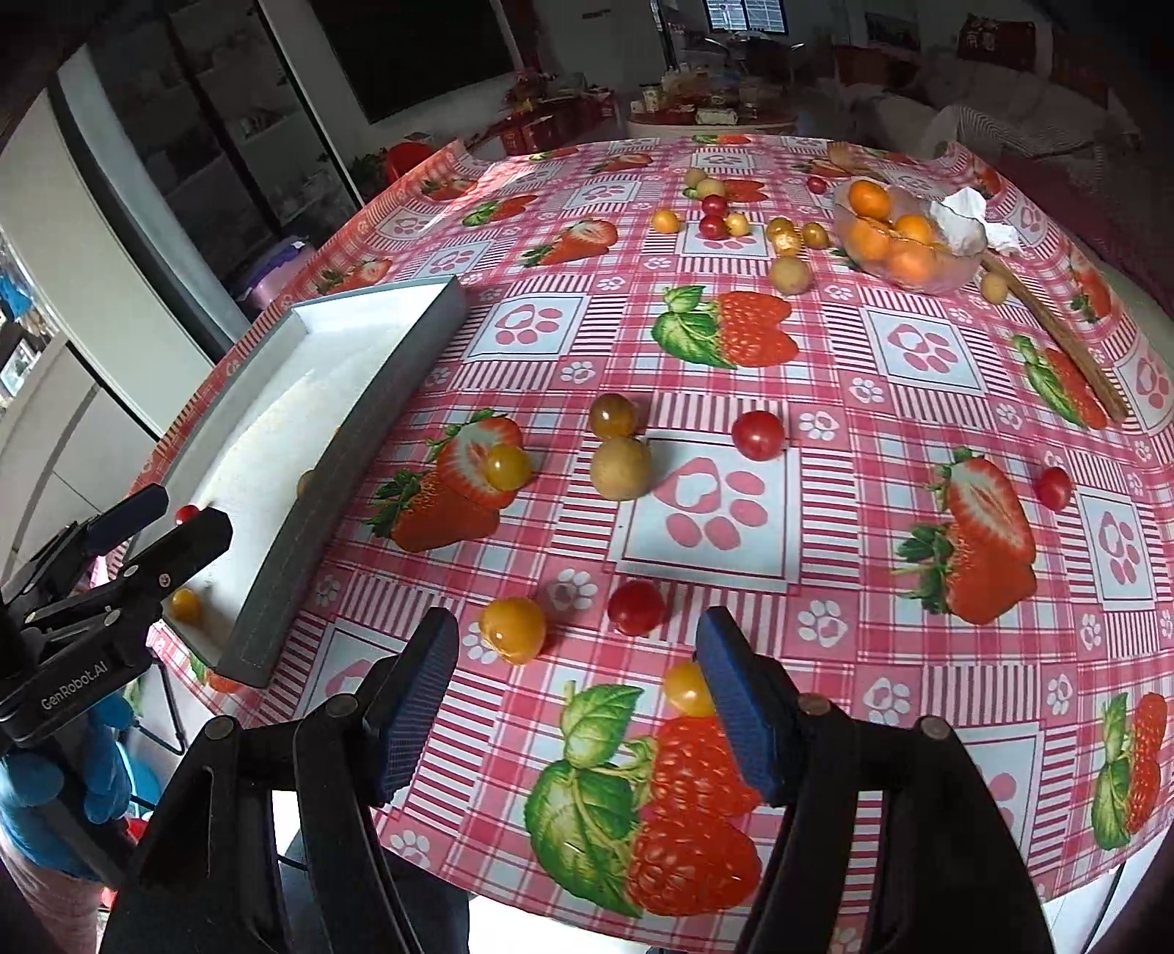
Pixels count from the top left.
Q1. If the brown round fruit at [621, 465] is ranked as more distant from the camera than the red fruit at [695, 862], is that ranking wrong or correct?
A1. correct

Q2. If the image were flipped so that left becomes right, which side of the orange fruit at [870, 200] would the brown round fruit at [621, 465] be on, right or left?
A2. right

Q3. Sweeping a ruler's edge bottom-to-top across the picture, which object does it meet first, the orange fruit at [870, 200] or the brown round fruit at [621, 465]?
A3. the brown round fruit

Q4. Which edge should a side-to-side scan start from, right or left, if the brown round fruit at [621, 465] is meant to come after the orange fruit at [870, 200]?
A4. right

